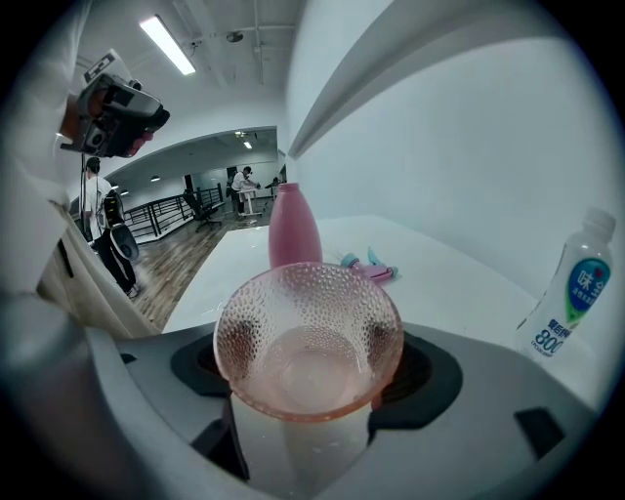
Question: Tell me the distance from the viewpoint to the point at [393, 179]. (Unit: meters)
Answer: Roughly 0.520 m

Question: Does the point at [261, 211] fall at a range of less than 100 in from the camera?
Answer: No

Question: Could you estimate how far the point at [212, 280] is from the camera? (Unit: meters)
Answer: Roughly 0.241 m

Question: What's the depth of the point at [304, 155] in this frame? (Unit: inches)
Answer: Roughly 81.6 in

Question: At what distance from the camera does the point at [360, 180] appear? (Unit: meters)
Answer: Roughly 0.758 m

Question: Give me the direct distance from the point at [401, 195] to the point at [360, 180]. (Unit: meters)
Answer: Roughly 0.325 m

